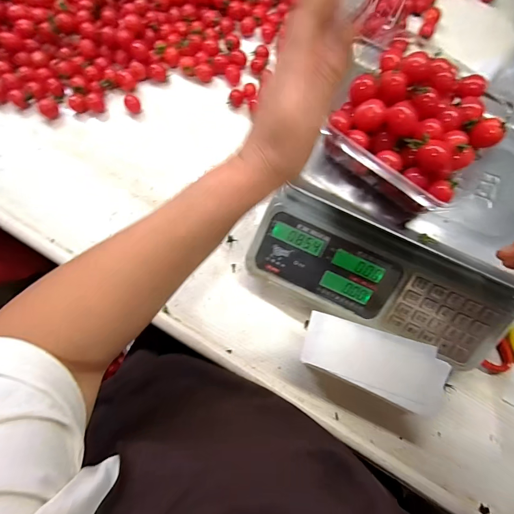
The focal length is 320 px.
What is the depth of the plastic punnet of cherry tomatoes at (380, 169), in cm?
35.7
